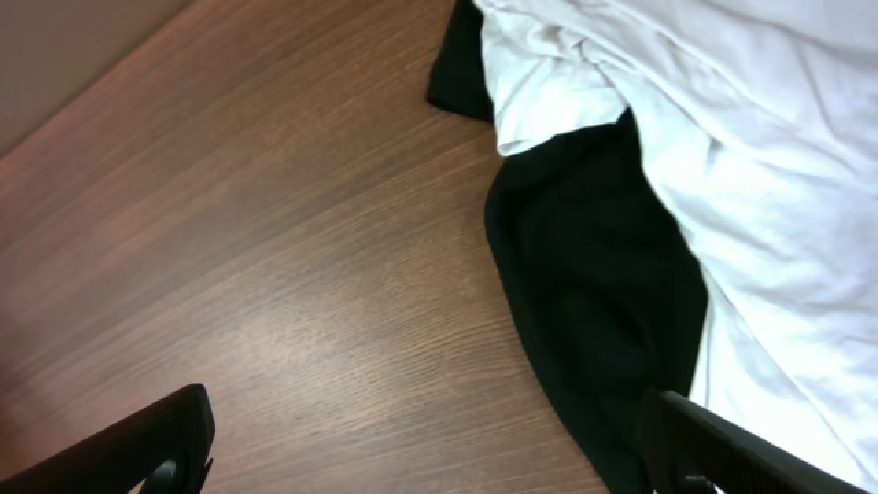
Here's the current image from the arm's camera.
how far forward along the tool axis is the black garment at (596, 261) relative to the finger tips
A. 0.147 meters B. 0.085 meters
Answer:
A. 0.147 meters
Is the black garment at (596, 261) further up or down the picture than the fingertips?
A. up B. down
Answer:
A. up
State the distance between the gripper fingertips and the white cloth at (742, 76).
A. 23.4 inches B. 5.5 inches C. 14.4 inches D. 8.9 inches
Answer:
D. 8.9 inches
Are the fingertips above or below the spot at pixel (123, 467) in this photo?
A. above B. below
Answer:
A. above
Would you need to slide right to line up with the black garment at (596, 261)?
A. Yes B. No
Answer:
A. Yes
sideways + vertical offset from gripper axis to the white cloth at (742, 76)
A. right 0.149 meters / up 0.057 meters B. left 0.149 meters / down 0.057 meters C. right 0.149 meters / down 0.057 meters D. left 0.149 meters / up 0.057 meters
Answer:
A. right 0.149 meters / up 0.057 meters
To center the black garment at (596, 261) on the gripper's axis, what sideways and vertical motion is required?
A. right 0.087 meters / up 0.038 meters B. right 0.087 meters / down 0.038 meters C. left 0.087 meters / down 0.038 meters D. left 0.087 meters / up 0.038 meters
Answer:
B. right 0.087 meters / down 0.038 meters
